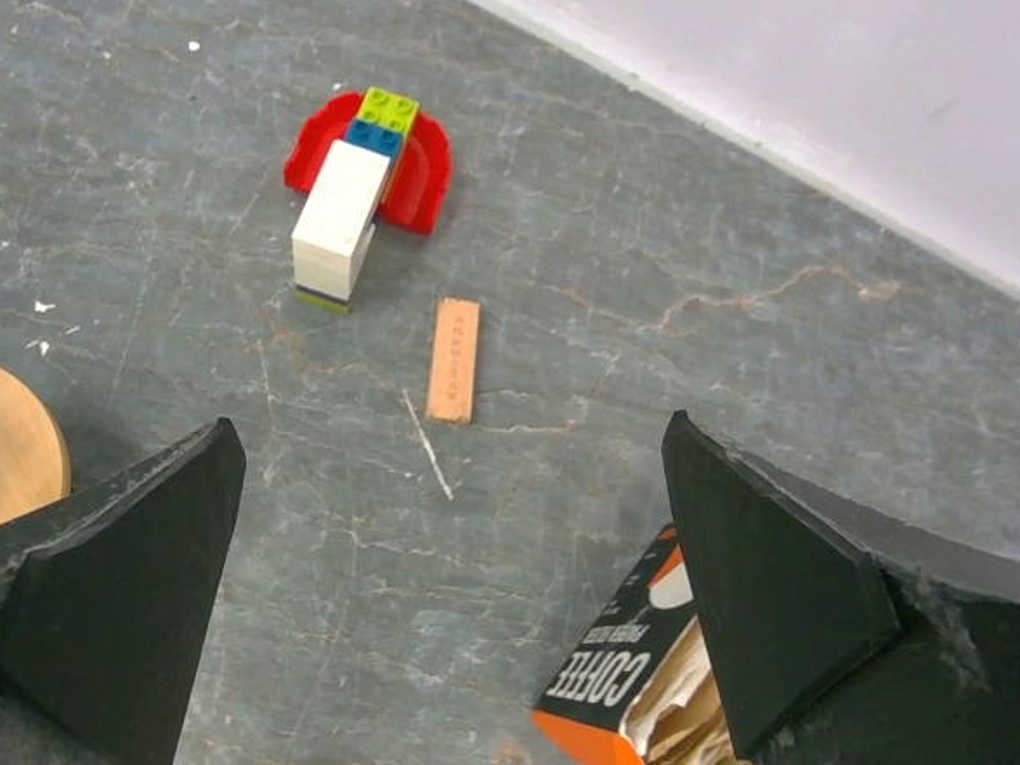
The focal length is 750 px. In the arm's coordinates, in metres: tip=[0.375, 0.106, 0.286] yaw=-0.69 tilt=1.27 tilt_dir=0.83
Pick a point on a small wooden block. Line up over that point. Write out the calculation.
Small wooden block: pixel (455, 340)
Spot straight below the gripper: (364, 571)
Error right in the image: about 0.046 m
Error up in the image: about 0.130 m
Image right, in the arm's axes = (cos(yaw), sin(yaw)) = (cos(-0.69), sin(-0.69)) = (0.771, -0.637)
Image up, in the arm's axes = (-sin(yaw), cos(yaw)) = (0.637, 0.771)
Move = error right * image right + error up * image up = 0.046 * (0.771, -0.637) + 0.130 * (0.637, 0.771) = (0.118, 0.071) m
Goal = tip + move = (0.375, 0.106) + (0.118, 0.071) = (0.493, 0.177) m
Distance to move = sqrt(0.118^2 + 0.071^2) = 0.138 m
Lined up before the move (within 0.02 m)? 0.138 >= 0.02, so no
